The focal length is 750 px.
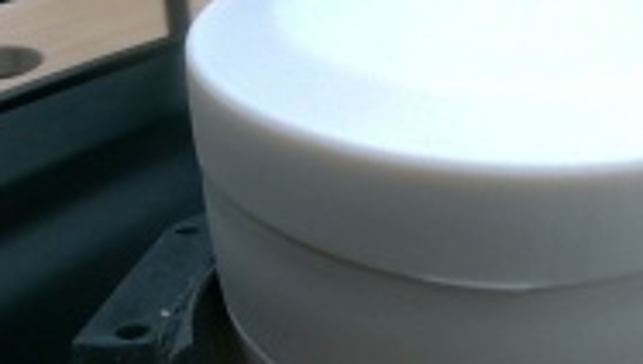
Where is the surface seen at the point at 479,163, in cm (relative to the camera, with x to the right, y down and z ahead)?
(1.1, -0.1, 5.2)

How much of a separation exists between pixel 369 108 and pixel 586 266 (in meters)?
0.021

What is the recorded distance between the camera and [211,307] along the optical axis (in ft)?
0.272

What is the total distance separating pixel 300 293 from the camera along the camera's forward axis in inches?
2.51

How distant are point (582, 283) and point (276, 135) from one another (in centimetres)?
2.6

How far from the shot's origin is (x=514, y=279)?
5.6 cm

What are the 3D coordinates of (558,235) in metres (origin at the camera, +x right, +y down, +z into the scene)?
(0.018, 0.004, 0.054)

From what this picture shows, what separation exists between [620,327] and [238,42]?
0.135 feet

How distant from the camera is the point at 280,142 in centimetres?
5.8

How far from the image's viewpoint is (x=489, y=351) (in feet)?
0.193

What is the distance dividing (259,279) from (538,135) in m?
0.028

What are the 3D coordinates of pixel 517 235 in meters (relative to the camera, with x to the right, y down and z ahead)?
(0.014, 0.004, 0.054)

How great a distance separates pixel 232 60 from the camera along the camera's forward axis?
6.5 cm

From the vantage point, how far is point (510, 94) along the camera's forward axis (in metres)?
0.059

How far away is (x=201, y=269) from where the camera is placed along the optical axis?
8.6 cm

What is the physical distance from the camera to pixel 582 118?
2.20 inches

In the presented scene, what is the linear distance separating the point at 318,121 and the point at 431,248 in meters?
0.013
